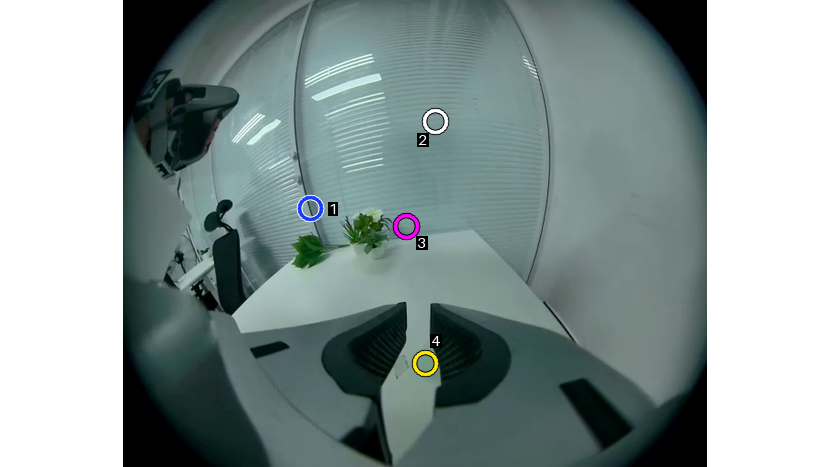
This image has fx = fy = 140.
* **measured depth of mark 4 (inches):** 6
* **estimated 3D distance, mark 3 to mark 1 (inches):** 18
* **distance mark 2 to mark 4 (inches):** 26
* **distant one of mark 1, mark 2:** mark 1
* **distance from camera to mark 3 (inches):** 23
